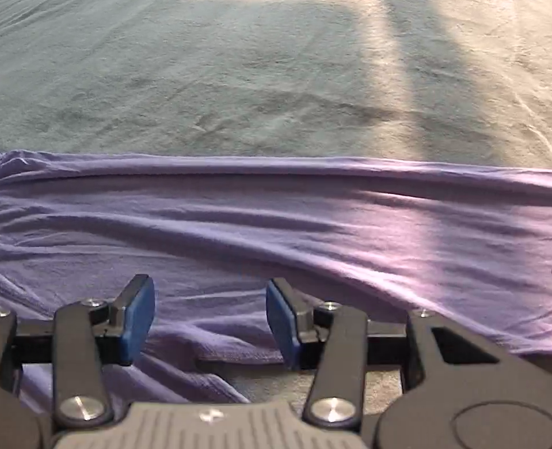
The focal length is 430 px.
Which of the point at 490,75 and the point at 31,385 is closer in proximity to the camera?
the point at 31,385

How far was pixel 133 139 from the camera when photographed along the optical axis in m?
0.329

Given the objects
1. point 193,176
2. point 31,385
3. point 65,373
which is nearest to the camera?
point 65,373

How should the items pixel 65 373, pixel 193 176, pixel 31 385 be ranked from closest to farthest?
pixel 65 373 < pixel 31 385 < pixel 193 176

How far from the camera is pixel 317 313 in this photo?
10.3 cm

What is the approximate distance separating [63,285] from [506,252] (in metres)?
0.269

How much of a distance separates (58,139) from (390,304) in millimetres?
312

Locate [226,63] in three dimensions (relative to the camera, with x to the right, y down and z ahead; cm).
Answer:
(-4.4, -14.9, 37.7)

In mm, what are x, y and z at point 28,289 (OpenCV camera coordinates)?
(-159, 46, 243)

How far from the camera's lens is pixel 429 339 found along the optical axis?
82 mm

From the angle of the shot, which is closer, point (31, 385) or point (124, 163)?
point (31, 385)

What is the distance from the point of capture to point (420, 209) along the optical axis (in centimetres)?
25.1

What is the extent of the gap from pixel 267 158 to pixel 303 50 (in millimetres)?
147

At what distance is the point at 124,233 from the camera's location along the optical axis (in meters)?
0.262

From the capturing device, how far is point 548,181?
0.243 meters

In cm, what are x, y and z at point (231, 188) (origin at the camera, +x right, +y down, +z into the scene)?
(-2.9, -2.4, 28.0)

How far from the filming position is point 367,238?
244 mm

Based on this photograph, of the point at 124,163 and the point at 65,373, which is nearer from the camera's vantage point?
the point at 65,373

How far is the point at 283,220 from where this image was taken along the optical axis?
256mm

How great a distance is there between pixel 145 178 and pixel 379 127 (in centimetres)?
17.3

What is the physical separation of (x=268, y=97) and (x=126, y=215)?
150 mm

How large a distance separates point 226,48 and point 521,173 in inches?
11.53

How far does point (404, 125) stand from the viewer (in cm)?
29.8
